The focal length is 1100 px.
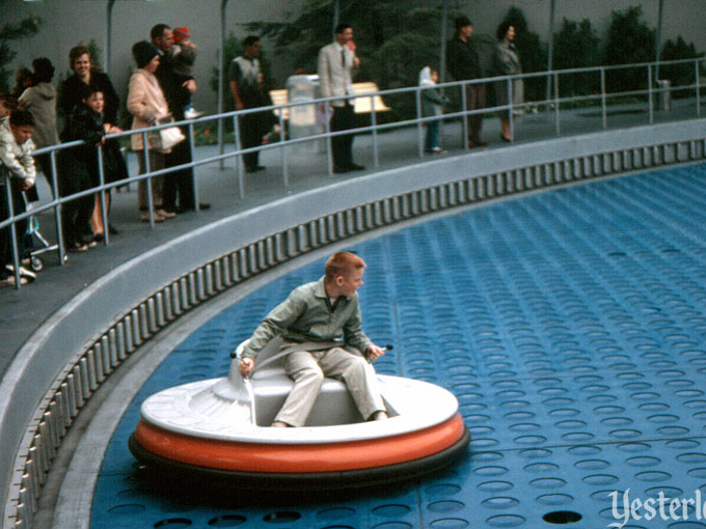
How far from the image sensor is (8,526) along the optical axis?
4.49 metres

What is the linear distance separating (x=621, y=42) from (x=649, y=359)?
42.4 feet

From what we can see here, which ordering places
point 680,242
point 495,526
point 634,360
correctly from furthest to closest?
1. point 680,242
2. point 634,360
3. point 495,526

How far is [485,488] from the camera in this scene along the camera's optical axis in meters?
5.41

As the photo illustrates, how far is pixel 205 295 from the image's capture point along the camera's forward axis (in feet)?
32.5

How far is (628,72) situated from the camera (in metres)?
18.3

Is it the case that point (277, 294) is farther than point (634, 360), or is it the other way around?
point (277, 294)

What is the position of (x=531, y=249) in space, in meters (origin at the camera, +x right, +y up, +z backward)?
(1.86, 0.16, -11.51)

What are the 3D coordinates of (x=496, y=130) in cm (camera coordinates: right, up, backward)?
(203, 190, -1559)

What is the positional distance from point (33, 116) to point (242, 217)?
7.12ft

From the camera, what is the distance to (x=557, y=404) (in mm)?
6673

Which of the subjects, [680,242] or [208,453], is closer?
[208,453]

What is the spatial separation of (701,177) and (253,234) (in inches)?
309

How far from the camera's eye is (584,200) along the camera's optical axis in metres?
14.5

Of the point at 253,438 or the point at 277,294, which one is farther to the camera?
the point at 277,294

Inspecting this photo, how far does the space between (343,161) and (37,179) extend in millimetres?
3863

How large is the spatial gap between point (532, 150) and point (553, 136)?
3.40 feet

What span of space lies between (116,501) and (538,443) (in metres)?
2.26

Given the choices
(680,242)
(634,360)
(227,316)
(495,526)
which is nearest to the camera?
(495,526)

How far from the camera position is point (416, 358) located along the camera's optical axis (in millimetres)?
7879

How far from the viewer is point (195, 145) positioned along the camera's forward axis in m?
10.9

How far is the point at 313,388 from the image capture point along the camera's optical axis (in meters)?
5.67

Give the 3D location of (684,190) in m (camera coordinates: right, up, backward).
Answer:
(4.42, 0.99, -14.70)
